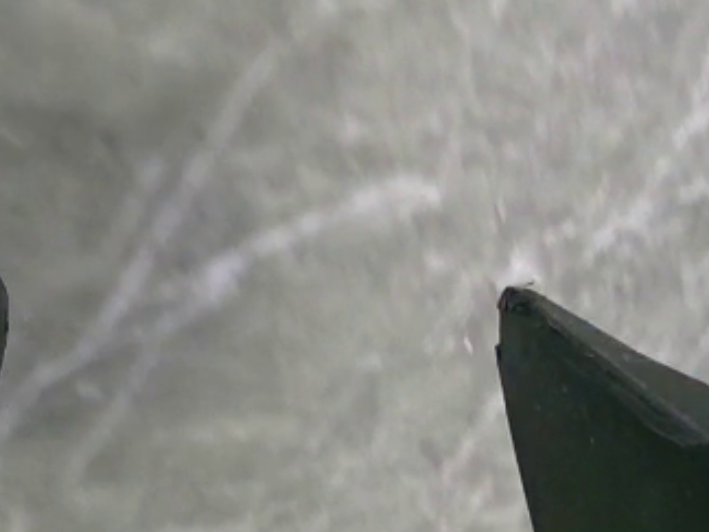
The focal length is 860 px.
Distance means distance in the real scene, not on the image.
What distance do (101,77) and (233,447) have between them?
0.462ft

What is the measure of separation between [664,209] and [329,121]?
0.620 feet

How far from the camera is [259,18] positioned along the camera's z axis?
0.859 ft

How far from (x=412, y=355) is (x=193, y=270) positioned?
0.345 feet

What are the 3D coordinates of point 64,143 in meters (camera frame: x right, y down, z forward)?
(-0.084, -0.035, 0.240)

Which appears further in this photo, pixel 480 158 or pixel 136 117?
pixel 480 158

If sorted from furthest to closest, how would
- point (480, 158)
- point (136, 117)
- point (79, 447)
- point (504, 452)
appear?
1. point (504, 452)
2. point (480, 158)
3. point (79, 447)
4. point (136, 117)

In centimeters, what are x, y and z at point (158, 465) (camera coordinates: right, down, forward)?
(-6.7, 6.8, 29.4)

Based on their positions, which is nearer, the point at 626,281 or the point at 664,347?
the point at 626,281

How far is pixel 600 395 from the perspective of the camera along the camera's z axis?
0.104 meters

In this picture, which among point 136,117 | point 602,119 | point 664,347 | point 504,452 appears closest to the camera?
point 136,117

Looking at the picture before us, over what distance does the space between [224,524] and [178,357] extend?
2.86 inches

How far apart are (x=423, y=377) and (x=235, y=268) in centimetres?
10.3

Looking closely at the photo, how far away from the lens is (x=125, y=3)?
0.237m

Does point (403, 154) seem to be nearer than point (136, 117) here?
No

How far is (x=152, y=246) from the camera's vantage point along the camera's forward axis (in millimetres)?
267

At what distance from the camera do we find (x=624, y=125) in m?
0.369

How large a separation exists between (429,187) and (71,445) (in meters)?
0.155

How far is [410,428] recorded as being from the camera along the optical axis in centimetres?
35.5

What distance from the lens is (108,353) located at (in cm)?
27.0

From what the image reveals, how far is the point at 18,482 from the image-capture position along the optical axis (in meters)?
0.267

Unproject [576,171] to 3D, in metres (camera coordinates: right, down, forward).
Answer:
(0.092, -0.040, 0.362)

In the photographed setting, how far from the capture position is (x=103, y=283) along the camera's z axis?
0.858 ft
